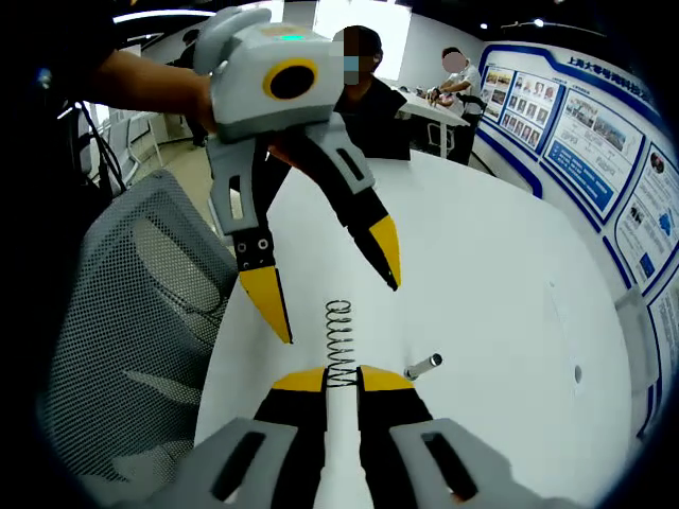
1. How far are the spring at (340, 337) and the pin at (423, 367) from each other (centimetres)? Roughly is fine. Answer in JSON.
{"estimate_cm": 10}
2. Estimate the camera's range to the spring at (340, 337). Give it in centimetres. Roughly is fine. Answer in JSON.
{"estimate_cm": 23}
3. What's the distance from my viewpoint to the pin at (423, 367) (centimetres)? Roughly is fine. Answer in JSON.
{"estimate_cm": 18}
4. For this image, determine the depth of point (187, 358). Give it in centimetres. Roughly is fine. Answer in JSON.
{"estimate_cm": 20}
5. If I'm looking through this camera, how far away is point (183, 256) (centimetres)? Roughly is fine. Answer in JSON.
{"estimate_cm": 21}
